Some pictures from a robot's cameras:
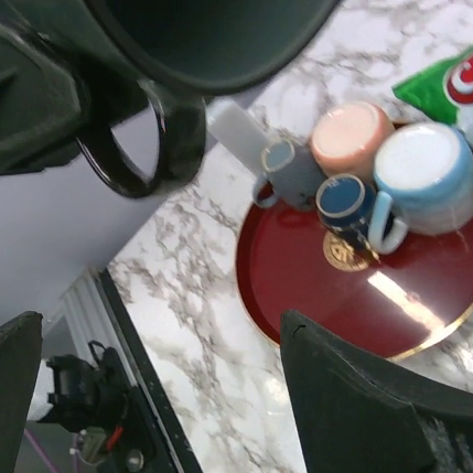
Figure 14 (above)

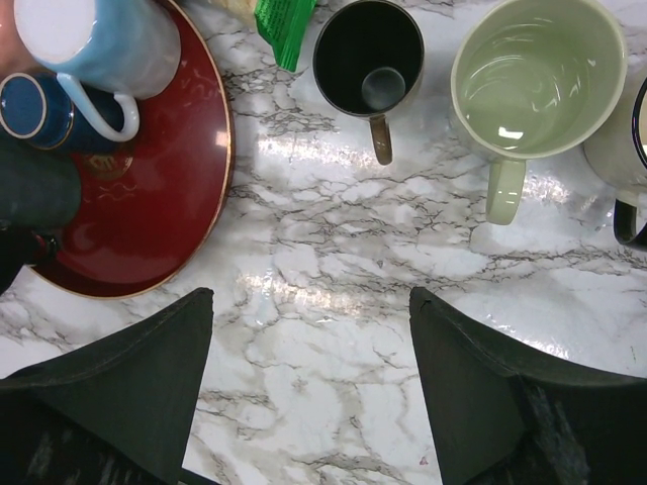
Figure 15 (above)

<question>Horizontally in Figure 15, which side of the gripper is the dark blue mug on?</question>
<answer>left</answer>
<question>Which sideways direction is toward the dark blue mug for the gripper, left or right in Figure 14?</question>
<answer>right</answer>
